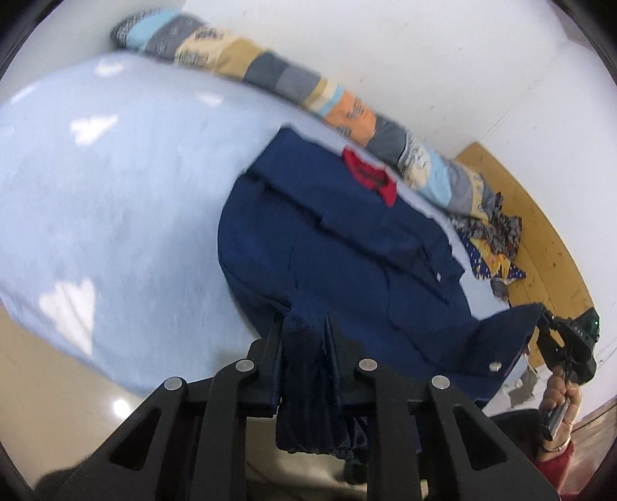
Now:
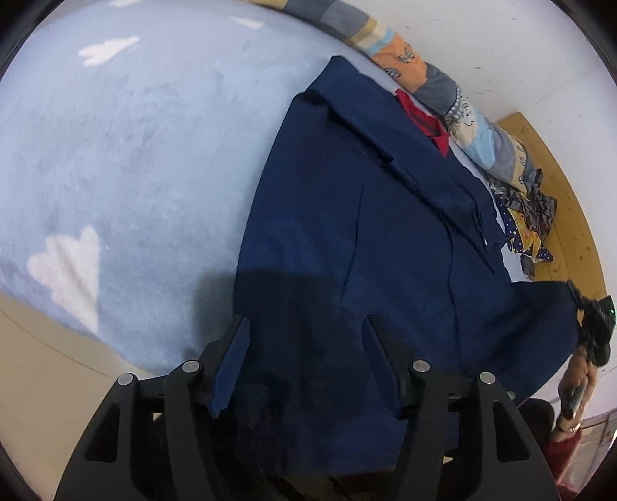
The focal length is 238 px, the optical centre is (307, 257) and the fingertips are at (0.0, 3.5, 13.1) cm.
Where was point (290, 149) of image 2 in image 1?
[230, 222]
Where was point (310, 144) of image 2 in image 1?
[246, 216]
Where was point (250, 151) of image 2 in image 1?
[201, 226]
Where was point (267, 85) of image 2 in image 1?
[217, 165]
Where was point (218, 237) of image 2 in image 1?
[176, 289]
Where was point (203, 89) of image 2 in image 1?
[166, 172]
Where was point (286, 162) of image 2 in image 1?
[226, 233]
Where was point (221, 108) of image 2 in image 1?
[179, 190]
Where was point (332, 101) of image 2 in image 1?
[269, 175]
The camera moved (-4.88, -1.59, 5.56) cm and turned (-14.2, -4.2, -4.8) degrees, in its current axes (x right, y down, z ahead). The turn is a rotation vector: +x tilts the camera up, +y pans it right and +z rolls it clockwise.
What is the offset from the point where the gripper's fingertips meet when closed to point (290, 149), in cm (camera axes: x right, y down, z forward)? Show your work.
Match in image 1: (230, 222)
Lens distortion: too large to triangulate
Depth ≈ 19.2 cm
Right of the camera ≈ -1.4 cm
Down from the camera ≈ -9.4 cm
Offset = (right, down, depth) - fingertips = (-1.4, -9.4, 19.2) - (0.0, 3.5, 13.1) = (-1.4, -12.9, 6.1) cm
Between the fingers? no
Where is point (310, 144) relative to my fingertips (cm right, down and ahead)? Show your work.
Match in image 1: (246, 216)
Lens distortion: too large to triangulate
Depth ≈ 20.7 cm
Right of the camera ≈ 0.3 cm
Down from the camera ≈ -10.7 cm
Offset = (right, down, depth) - fingertips = (0.3, -10.7, 20.7) - (0.0, 3.5, 13.1) = (0.3, -14.2, 7.6) cm
Between the fingers? no
